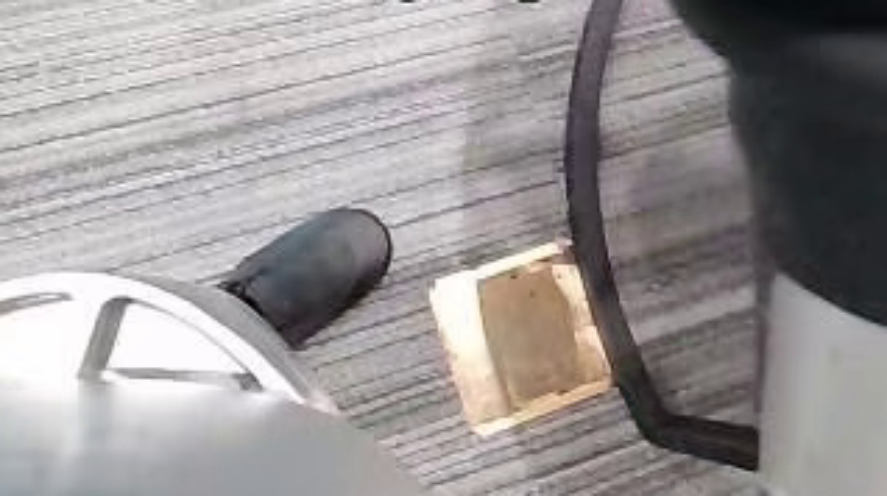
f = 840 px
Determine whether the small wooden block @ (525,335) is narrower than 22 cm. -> Yes.
